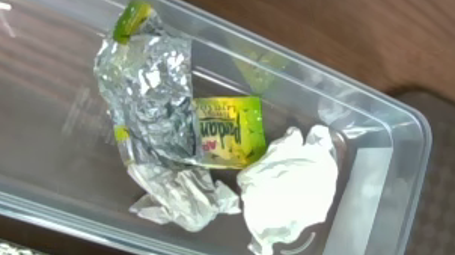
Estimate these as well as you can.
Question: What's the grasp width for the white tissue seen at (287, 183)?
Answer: 6.3 cm or so.

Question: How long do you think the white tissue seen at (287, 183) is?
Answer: That's around 8.9 cm.

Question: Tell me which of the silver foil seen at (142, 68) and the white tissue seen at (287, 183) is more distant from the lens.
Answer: That's the white tissue.

